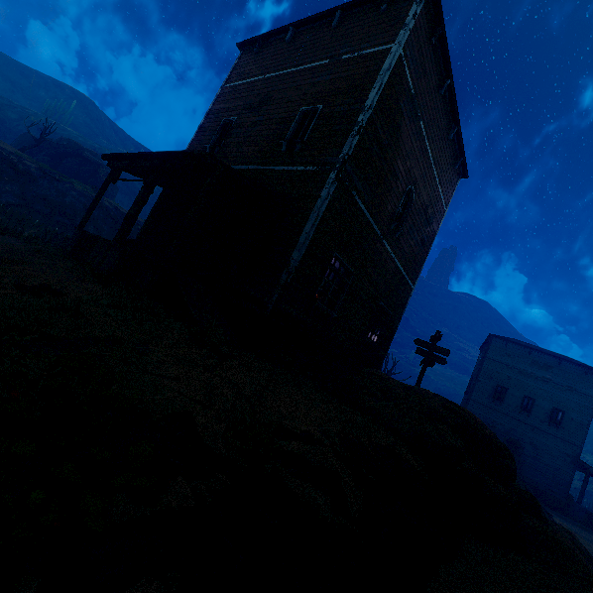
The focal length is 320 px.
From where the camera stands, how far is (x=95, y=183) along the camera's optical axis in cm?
3529

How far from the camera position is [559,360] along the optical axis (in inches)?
1038

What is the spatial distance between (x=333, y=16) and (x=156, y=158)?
8.01 metres

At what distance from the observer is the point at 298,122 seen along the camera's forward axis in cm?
970

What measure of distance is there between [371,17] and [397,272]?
8.22m

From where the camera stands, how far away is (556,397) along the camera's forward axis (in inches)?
1017

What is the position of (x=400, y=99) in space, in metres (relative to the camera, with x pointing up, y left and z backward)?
(5.78, -3.04, -9.25)

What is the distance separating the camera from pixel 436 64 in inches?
407

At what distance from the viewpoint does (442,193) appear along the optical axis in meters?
13.8

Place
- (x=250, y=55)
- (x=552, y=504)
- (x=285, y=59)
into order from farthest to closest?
(x=552, y=504), (x=250, y=55), (x=285, y=59)

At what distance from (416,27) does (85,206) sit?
26358 millimetres

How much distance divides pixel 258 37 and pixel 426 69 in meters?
7.18

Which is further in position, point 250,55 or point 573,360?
point 573,360

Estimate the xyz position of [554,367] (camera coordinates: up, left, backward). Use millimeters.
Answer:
(-5884, -21517, -26476)

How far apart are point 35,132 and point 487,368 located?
71.3 metres

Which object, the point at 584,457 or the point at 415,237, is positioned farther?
the point at 584,457

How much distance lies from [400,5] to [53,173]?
29028 mm

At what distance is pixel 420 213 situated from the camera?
41.4 feet

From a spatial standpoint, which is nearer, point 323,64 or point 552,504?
point 323,64

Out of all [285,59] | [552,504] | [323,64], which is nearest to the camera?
[323,64]

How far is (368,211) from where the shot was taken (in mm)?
9591

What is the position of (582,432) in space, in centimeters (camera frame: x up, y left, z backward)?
(-1051, -2210, -2460)

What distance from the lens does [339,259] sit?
358 inches
